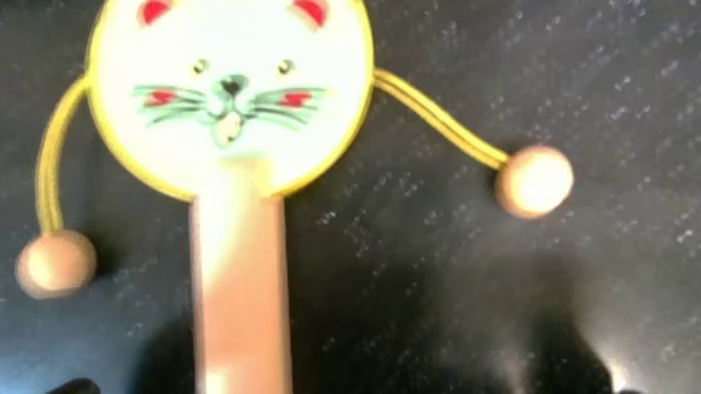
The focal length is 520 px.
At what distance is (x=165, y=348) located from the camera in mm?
102

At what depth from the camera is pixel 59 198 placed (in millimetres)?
105

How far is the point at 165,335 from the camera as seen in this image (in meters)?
0.102

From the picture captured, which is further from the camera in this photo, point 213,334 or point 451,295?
point 451,295

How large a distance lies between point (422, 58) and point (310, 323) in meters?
0.057

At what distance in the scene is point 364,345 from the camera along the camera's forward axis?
101 mm

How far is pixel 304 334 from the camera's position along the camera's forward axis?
4.00 inches

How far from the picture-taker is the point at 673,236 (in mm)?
103

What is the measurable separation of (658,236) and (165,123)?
0.311 ft

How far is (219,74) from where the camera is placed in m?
0.081

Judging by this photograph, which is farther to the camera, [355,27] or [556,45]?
[556,45]

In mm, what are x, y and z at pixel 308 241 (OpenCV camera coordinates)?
(-8, 9, 103)

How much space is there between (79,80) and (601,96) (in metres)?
0.105

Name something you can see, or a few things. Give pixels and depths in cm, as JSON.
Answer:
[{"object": "rattle drum", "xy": [229, 86], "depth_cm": 8.1}, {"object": "wooden handle", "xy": [241, 374], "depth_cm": 7.6}]

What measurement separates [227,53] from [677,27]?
0.089 m

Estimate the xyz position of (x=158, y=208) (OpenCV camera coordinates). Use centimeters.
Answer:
(-3.8, 0.2, 10.4)

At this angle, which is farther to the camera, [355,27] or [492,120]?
[492,120]

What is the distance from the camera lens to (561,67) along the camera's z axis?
10.7cm
